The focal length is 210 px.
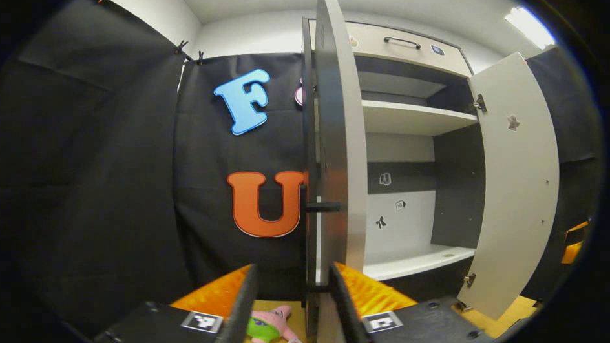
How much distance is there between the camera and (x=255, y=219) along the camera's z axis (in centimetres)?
76.6

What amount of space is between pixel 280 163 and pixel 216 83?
0.511 metres

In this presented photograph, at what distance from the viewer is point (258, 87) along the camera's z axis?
0.801 meters

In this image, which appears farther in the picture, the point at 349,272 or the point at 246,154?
the point at 246,154

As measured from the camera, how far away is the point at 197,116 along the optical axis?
0.770m

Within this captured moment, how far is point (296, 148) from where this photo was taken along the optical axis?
80.2 centimetres

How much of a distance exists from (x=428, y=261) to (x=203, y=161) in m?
0.879

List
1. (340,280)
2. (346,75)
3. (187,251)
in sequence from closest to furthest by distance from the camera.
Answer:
(340,280) → (346,75) → (187,251)

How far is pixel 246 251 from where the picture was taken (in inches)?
29.60

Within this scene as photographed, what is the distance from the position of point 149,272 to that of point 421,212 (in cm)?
104.6

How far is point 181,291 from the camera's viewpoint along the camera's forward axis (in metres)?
0.656

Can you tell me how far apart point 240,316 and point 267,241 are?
2.421 feet

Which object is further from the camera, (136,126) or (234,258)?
(234,258)

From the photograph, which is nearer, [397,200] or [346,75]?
[346,75]

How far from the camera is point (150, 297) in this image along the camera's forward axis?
0.486 m

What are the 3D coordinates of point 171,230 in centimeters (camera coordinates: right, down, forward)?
(-54.9, 27.6, 69.2)

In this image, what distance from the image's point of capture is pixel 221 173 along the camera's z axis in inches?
30.24

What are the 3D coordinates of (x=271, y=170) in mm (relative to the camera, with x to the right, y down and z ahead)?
(-128, -6, 787)

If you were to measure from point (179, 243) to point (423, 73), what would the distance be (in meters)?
1.134

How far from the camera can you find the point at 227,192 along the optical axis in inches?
30.17

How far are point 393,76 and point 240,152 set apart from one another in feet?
2.051

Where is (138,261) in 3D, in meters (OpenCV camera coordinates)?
(-0.599, 0.365, 0.496)

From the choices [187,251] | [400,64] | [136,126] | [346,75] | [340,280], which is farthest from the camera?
[187,251]
